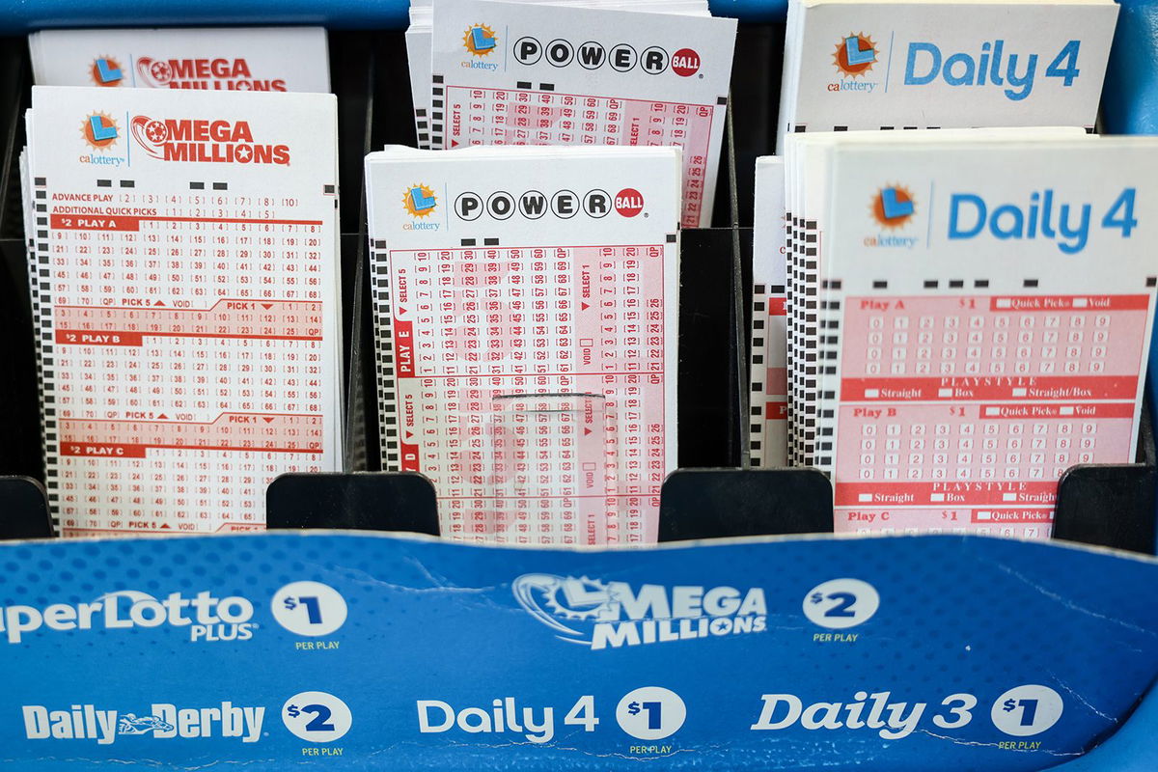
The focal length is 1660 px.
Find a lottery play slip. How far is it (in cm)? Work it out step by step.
Pixel: (183, 302)
Endpoints: (179, 532), (183, 94)
Size in pixels = sqrt((183 - 179)^2 + (532 - 94)^2) = 438 px
Actual size ≈ 12.2 cm
Depth = focal length * actual size / size in pixels = 1660 * 12.2 / 438 = 46.2 cm
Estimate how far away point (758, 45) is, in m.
0.500
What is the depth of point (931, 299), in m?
0.427
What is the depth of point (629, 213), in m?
0.452
